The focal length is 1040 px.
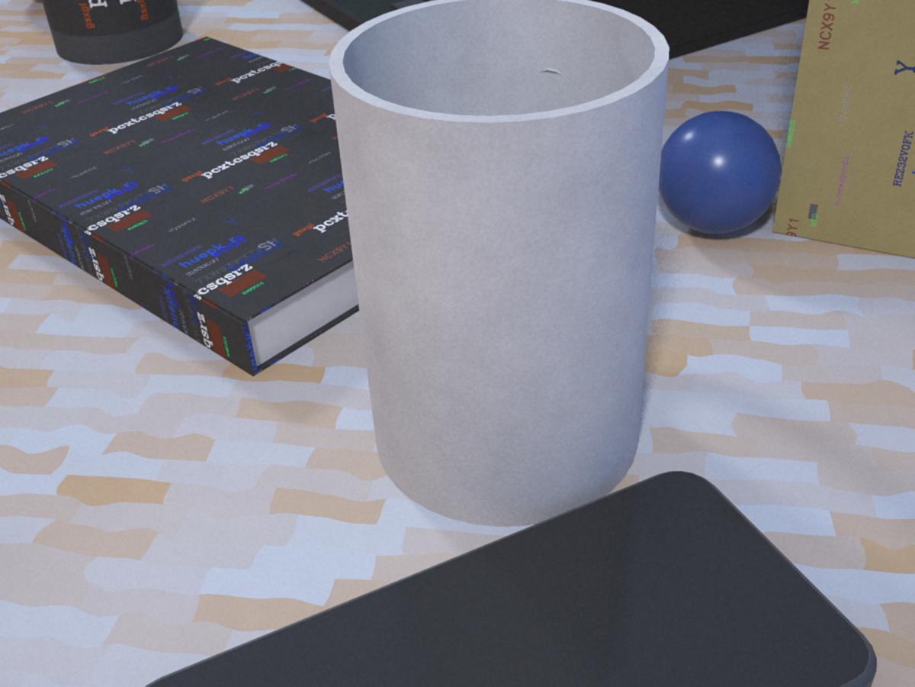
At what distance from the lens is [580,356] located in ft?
0.778

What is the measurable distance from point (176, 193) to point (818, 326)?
22.6 cm

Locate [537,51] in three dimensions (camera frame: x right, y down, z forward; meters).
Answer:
(0.020, -0.074, 0.262)

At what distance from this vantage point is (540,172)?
0.206 meters

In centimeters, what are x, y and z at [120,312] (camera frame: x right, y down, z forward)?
(-11.4, -1.0, 35.1)

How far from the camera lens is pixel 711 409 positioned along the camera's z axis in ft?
0.977

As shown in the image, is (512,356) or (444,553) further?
(444,553)

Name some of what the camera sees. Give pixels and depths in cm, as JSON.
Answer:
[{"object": "ball", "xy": [719, 172], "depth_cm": 34.6}]

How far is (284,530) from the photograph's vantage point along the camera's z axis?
0.268 meters

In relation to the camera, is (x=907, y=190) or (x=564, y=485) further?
(x=907, y=190)

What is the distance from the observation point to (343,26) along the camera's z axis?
21.91 inches

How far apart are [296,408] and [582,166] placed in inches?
5.29

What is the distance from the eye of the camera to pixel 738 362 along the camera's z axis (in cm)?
31.4

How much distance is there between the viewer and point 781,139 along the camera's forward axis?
43.2 cm

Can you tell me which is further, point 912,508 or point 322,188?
point 322,188

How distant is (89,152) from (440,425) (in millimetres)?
228

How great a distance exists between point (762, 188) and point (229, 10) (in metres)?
0.363

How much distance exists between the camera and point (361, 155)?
0.219 m
